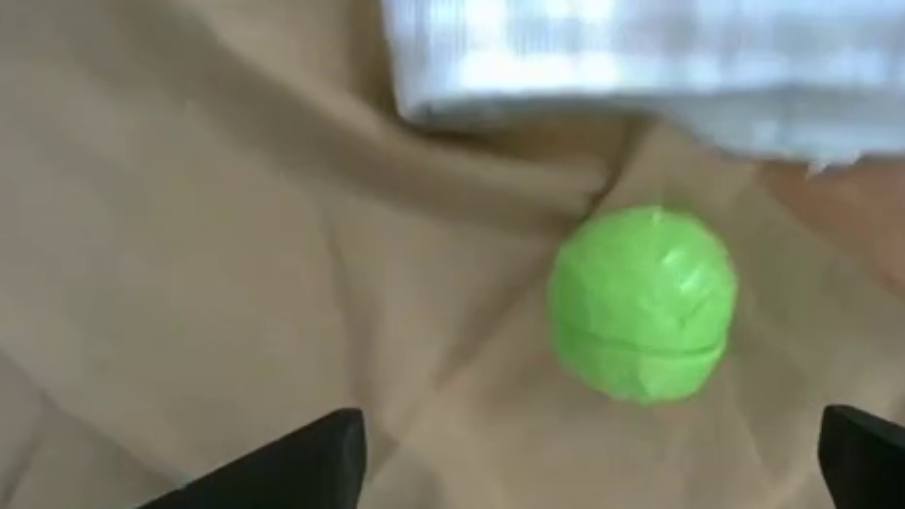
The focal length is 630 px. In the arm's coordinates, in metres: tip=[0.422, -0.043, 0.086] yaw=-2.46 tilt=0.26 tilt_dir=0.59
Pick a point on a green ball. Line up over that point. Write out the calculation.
Green ball: pixel (641, 292)
Spot straight below the gripper: (633, 336)
Error right in the image ≈ 0.002 m
Error up in the image ≈ 0.010 m
Image right, in the arm's axes = (cos(yaw), sin(yaw)) = (cos(-2.46), sin(-2.46)) = (-0.777, -0.630)
Image up, in the arm's axes = (-sin(yaw), cos(yaw)) = (0.630, -0.777)
Move = error right × image right + error up × image up = 0.002 × (-0.777, -0.630) + 0.010 × (0.630, -0.777) = (0.005, -0.009) m
New position = tip + move = (0.422, -0.043) + (0.005, -0.009) = (0.427, -0.052) m
Distance to move = √(0.005² + (-0.009)²) = 0.010 m
Lined up to begin with (within 0.02 m)? 0.010 < 0.02, so yes
